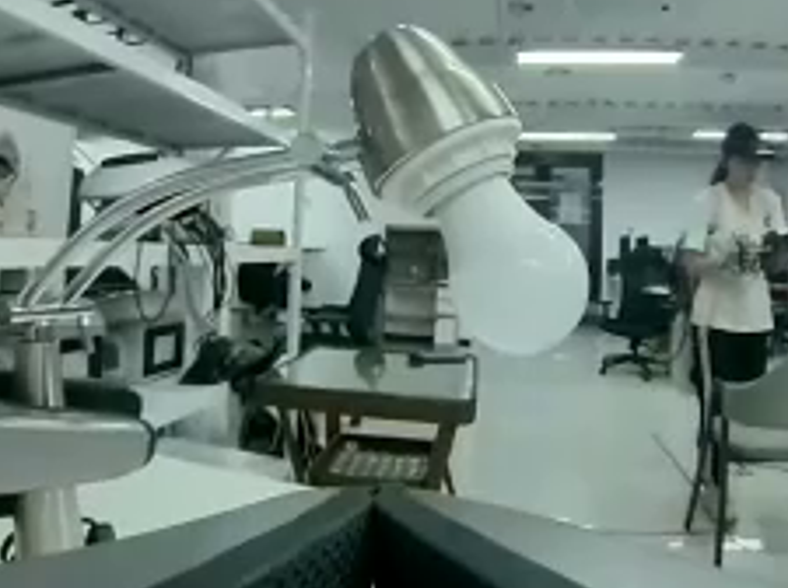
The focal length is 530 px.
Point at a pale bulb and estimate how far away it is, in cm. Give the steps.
Position in the image: (516, 271)
Opposite edges: (491, 181), (540, 353)
Span in the image = sqrt((540 - 491)^2 + (353 - 181)^2) = 179 px
Physical span: about 6.2 cm
Distance from the camera = focal length * physical span / span in the image = 530 * 6.2 / 179 = 18.4 cm
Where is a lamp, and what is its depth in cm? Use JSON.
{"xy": [439, 134], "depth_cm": 16.7}
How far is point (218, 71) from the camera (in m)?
2.209
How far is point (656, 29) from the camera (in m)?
3.834
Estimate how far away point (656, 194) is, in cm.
466.9
